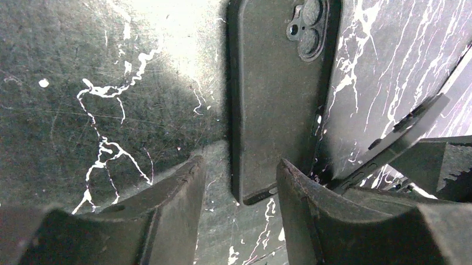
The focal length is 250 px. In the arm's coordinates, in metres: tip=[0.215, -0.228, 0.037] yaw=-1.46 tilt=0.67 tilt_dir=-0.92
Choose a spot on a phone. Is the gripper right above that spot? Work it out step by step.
Phone: pixel (284, 20)
Spot straight below the gripper: (221, 144)
Gap right in the image ≈ 0.043 m
Gap up in the image ≈ 0.072 m
Image right, in the arm's axes = (cos(yaw), sin(yaw)) = (cos(-1.46), sin(-1.46)) = (0.111, -0.994)
Image up, in the arm's axes = (-sin(yaw), cos(yaw)) = (0.994, 0.111)
Move = gap right * image right + gap up * image up = 0.043 * (0.111, -0.994) + 0.072 * (0.994, 0.111) = (0.076, -0.035) m
Goal = tip + move = (0.215, -0.228) + (0.076, -0.035) = (0.291, -0.263) m
Distance to move = sqrt(0.076^2 + (-0.035)^2) = 0.084 m
Lined up (within 0.02 m)? 0.084 >= 0.02, so no
